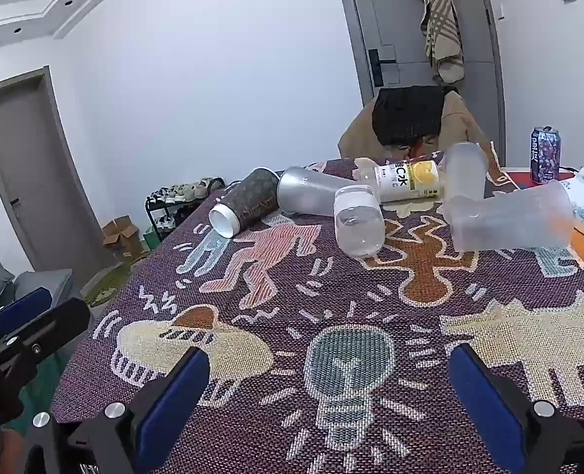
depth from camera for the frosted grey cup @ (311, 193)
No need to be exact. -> 49 centimeters
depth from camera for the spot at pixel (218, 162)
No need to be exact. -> 209 centimeters
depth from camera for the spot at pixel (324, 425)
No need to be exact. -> 20 centimeters
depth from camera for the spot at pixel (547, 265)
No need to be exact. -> 26 centimeters
